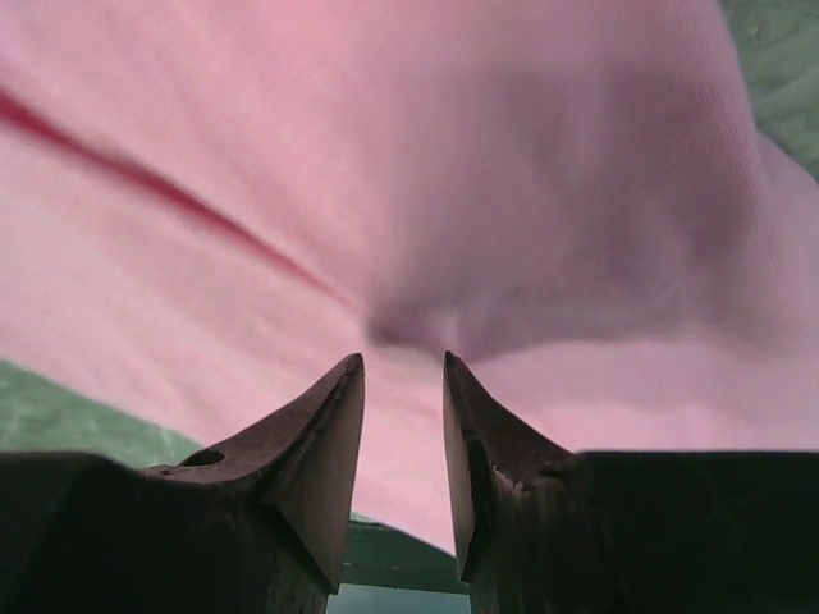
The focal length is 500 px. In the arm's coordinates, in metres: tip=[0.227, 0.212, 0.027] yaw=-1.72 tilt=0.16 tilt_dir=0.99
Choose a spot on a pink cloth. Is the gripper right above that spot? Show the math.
Pink cloth: at (254, 188)
Going straight down, the gripper lands at: (409, 332)
Error right in the image ~ -0.037 m
Error up in the image ~ 0.051 m
Image right, in the arm's axes = (cos(yaw), sin(yaw)) = (cos(-1.72), sin(-1.72)) = (-0.149, -0.989)
Image up, in the arm's axes = (-sin(yaw), cos(yaw)) = (0.989, -0.149)
Move = error right * image right + error up * image up = -0.037 * (-0.149, -0.989) + 0.051 * (0.989, -0.149) = (0.056, 0.029) m
Goal = tip + move = (0.227, 0.212) + (0.056, 0.029) = (0.283, 0.241) m
Length of the move = sqrt(0.056**2 + 0.029**2) = 0.063 m
Lined up (within 0.02 m)? 0.063 >= 0.02, so no
